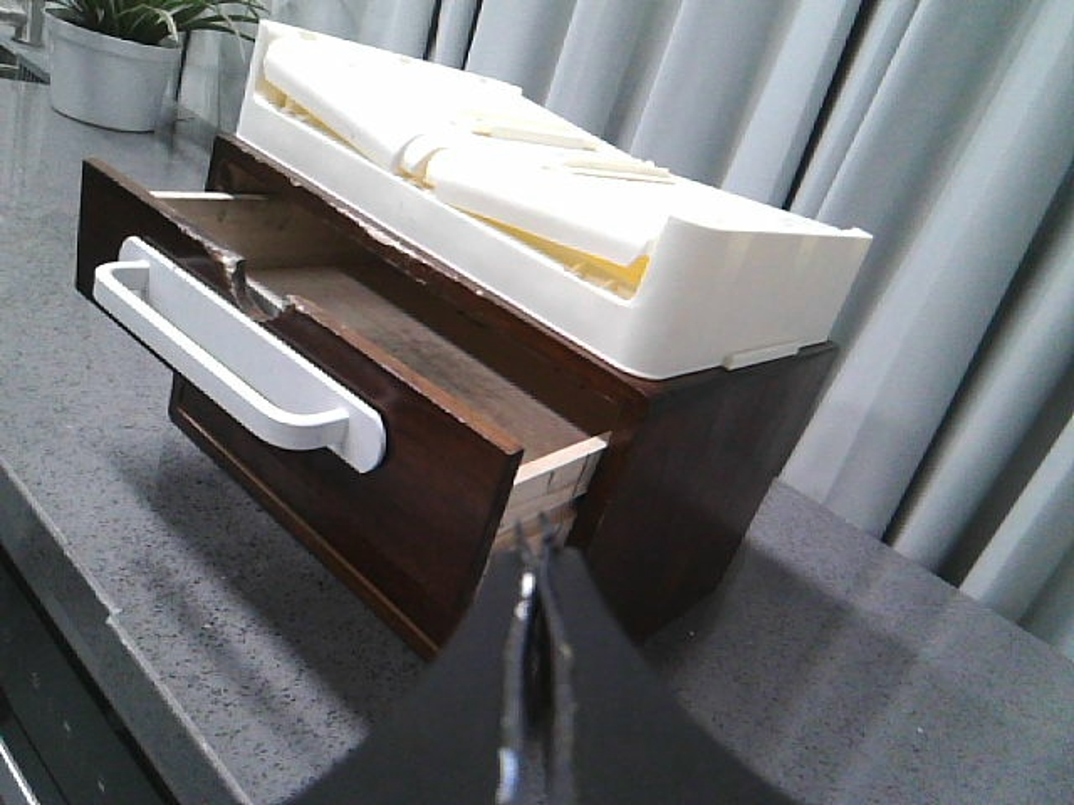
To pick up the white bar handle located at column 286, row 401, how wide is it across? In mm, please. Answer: ~39 millimetres
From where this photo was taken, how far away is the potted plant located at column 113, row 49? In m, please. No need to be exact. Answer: ~1.14 metres
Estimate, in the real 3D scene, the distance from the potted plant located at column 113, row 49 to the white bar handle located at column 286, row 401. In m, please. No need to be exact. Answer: ~1.01 metres
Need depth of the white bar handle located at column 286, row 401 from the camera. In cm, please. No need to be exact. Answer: ~37 centimetres
